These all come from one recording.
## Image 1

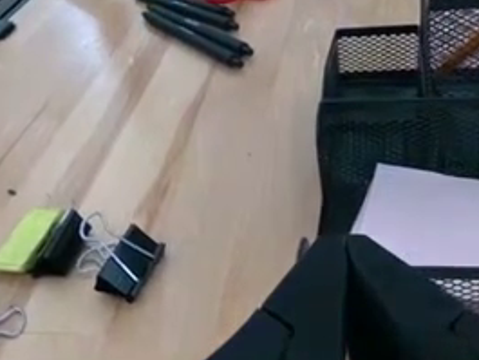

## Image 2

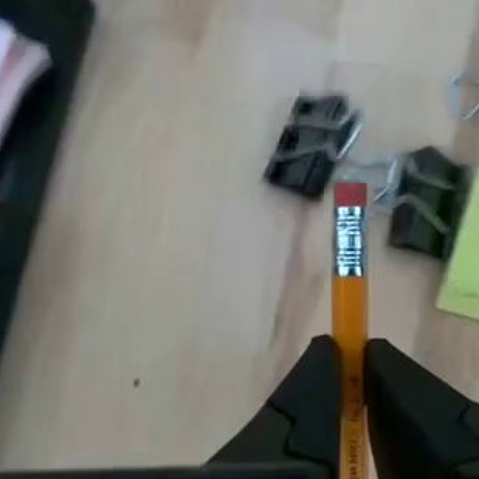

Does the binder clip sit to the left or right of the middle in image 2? right
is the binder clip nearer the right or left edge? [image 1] left
